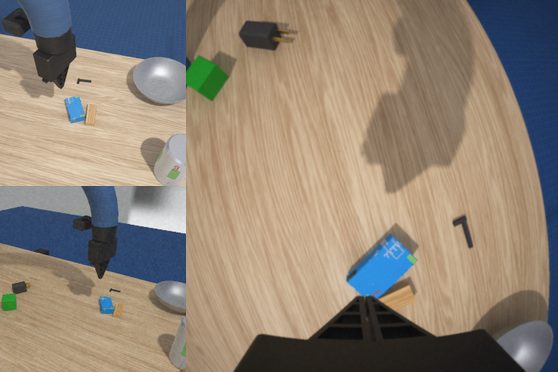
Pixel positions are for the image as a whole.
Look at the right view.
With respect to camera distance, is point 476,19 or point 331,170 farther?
point 476,19

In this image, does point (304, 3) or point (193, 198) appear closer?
point (193, 198)

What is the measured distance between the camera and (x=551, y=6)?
53.82 inches

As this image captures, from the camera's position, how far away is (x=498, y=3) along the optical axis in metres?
1.278

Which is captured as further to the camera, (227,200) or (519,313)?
(519,313)

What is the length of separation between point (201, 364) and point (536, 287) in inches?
21.21

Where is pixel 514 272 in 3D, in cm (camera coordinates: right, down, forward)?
(20.2, 12.1, 27.7)

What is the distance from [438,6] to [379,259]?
1.187 ft

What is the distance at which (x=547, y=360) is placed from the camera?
1260 millimetres

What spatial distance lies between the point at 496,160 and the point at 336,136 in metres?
0.203

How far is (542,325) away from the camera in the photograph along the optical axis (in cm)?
23.9

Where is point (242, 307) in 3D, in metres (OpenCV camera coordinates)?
(-0.161, 0.155, 0.239)

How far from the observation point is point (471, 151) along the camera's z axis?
273mm

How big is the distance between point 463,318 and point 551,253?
1.512 metres

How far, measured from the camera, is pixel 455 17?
27.9 cm

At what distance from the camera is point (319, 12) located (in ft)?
0.848

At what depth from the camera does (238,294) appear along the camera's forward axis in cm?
23.9
